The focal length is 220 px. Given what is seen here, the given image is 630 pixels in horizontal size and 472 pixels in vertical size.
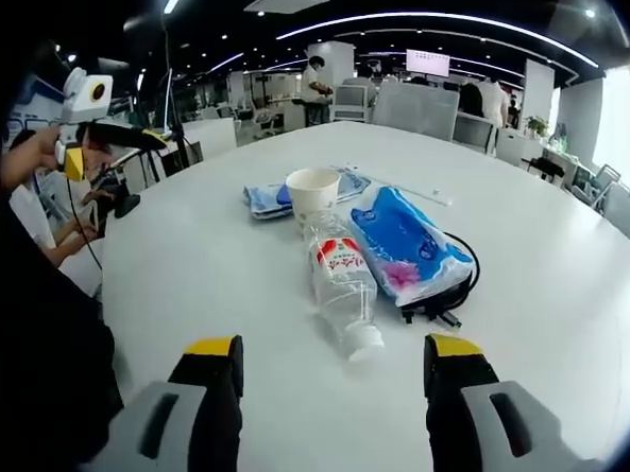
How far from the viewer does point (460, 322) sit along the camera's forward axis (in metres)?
0.189

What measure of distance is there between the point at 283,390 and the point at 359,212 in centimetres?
22.4

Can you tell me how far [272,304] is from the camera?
0.242 metres

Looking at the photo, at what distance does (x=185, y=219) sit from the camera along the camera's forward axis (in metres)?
0.407

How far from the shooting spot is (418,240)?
0.215 m

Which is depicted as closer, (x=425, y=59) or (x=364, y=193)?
(x=364, y=193)

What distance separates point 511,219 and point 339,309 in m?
0.436

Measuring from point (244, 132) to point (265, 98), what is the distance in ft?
4.956

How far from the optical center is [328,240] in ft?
0.771

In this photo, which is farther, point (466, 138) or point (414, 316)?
point (466, 138)

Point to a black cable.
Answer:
(460, 290)

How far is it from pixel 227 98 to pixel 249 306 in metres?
6.280

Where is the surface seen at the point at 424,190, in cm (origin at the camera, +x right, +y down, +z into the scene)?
(23.5, -10.0, 43.6)

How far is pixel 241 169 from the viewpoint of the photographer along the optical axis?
0.601m

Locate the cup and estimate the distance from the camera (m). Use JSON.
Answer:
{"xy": [315, 192], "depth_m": 0.274}

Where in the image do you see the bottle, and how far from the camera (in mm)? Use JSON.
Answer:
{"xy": [339, 271], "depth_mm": 204}

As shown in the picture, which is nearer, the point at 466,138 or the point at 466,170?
the point at 466,170

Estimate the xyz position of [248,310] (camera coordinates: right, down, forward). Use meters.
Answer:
(-0.077, 0.084, 0.236)

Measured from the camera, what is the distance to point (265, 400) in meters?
0.155

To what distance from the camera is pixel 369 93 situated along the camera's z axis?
7.941 feet
